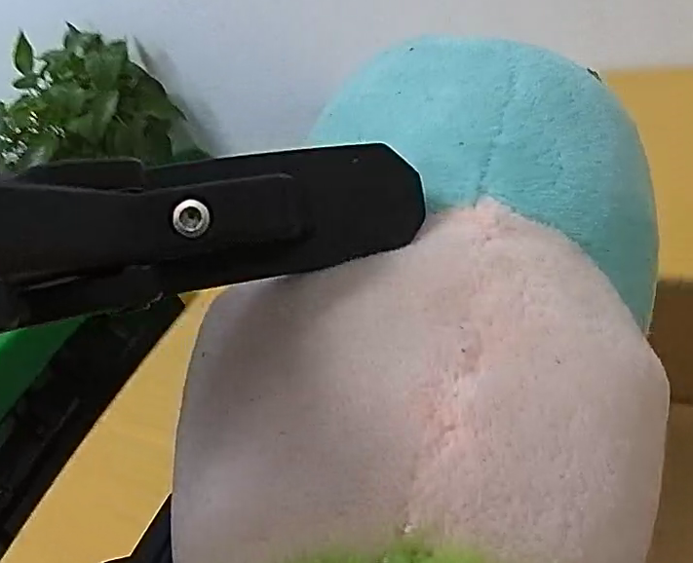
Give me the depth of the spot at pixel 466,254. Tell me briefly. About 3.6 inches from the camera.
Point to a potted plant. 88,102
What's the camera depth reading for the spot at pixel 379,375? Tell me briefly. That's 3.3 inches.
